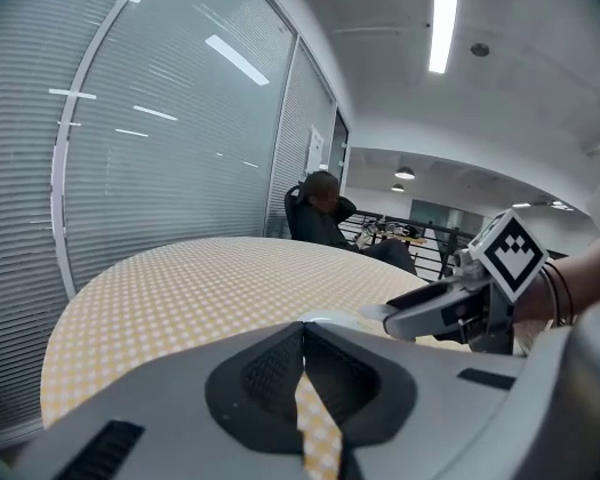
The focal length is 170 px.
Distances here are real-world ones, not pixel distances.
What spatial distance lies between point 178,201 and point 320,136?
1.557 meters

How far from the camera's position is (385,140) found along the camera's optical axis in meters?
2.509

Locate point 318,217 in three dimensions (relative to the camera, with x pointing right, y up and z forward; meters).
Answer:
(0.114, 0.140, 1.069)

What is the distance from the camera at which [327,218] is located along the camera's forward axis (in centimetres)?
115.7

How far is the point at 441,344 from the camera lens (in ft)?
0.792

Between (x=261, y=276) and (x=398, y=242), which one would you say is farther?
(x=398, y=242)

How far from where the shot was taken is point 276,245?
766 millimetres

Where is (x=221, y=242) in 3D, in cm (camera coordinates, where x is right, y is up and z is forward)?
(-32.5, -1.2, 67.5)

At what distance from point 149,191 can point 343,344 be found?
764 millimetres

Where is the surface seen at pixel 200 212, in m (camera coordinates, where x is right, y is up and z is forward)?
(-0.469, 0.133, 0.743)

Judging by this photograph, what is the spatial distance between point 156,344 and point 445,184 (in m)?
5.739

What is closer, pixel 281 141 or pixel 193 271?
pixel 193 271

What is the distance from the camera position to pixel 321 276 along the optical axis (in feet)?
1.652

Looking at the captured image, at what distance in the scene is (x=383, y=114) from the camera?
2.430 m

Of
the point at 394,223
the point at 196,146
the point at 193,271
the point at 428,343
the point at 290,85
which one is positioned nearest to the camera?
the point at 428,343

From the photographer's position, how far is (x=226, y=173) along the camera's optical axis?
82.0 centimetres

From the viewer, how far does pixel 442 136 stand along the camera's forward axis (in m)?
2.082

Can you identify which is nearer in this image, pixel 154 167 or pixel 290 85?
pixel 154 167

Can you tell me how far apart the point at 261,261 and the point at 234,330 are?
320 mm

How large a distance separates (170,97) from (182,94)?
0.055 m

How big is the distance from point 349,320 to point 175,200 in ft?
2.479

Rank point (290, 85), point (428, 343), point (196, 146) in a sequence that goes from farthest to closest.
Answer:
point (290, 85) → point (196, 146) → point (428, 343)

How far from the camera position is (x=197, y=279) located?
365 mm
